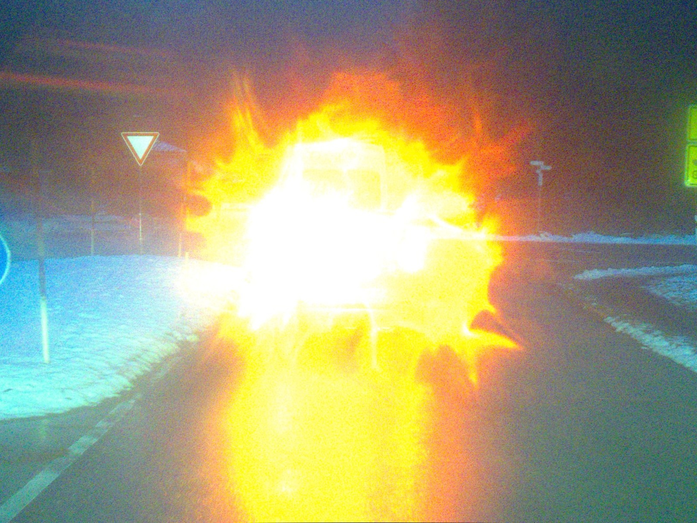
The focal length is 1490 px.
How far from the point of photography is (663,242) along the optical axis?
24.7 metres

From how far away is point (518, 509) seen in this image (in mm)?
7943

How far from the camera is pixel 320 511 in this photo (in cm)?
769

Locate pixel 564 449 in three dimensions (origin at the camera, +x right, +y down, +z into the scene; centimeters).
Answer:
(146, 126, 1006)

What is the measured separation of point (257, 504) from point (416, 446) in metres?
2.27

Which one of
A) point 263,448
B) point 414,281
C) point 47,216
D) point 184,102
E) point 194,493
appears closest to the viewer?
point 194,493

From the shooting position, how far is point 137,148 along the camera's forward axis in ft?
108

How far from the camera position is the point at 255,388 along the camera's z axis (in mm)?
12770

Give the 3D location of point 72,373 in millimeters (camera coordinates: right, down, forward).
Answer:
(-2227, 899, 12068)

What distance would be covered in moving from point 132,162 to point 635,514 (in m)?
26.2

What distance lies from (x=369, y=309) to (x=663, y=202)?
34.2ft

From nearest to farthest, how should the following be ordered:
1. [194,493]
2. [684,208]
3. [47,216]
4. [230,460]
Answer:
[194,493]
[230,460]
[47,216]
[684,208]

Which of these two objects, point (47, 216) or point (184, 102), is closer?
point (47, 216)

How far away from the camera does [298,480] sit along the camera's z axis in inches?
340

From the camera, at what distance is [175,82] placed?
33063 millimetres

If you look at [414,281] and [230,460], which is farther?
[414,281]

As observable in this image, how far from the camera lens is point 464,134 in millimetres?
68837

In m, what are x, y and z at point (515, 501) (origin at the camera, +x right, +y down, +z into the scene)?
(0.91, 1.30, 8.13)

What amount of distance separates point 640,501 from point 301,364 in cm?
779

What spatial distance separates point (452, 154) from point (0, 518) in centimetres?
6211

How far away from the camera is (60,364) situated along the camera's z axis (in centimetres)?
1236

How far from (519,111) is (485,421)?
57.8 m

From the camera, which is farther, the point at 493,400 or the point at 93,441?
the point at 493,400
